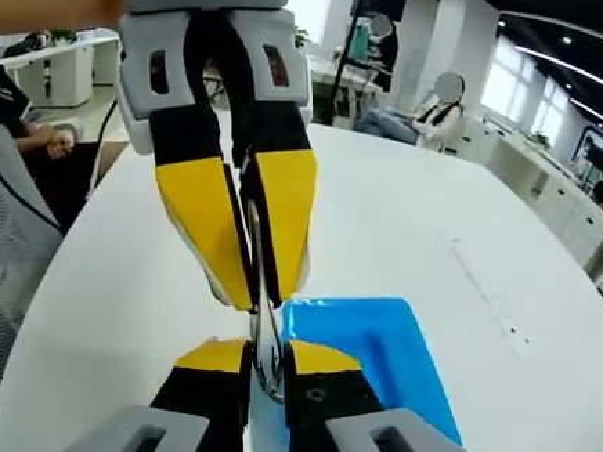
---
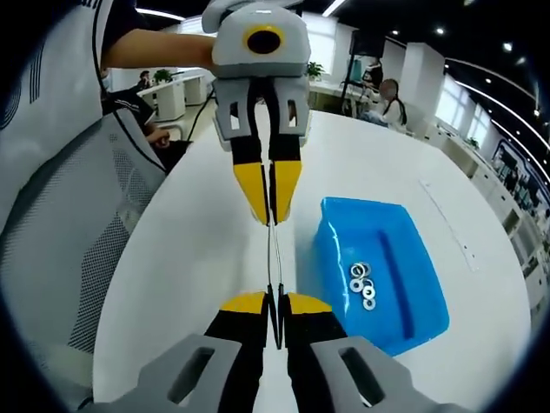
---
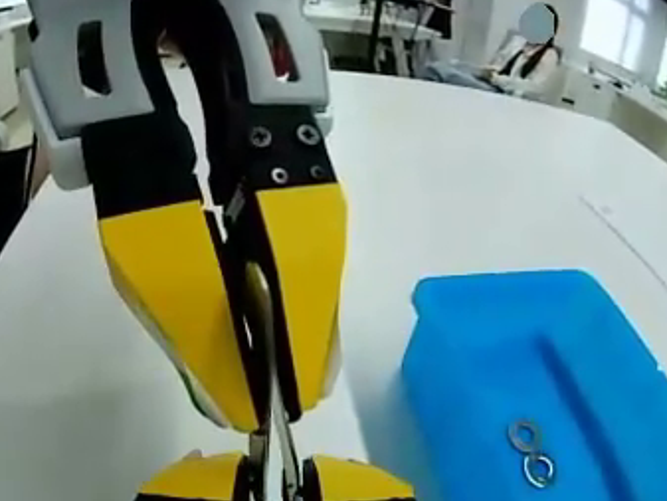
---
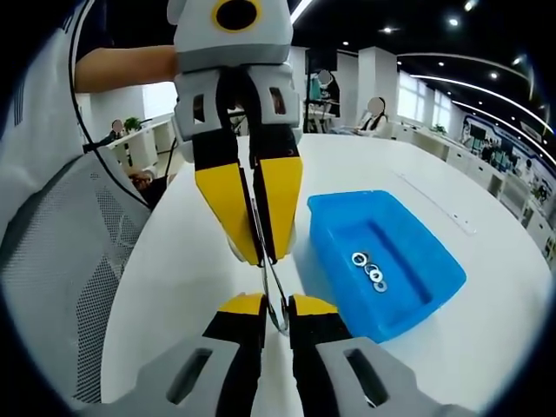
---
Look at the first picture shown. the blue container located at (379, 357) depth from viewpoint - 26.2 cm
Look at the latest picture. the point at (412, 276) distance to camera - 16.3 cm
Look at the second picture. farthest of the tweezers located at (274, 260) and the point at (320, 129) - the point at (320, 129)
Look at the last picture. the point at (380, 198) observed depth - 22.6 cm
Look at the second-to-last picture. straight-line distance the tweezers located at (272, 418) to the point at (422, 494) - 10.9 cm
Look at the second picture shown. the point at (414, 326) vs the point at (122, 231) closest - the point at (414, 326)
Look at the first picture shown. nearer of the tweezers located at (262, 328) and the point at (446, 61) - the tweezers located at (262, 328)
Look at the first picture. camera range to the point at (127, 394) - 17.0 cm
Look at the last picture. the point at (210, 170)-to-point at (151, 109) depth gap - 311.4 cm
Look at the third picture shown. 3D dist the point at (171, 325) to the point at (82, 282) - 19.1 cm
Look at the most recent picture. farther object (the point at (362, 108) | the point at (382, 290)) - the point at (362, 108)
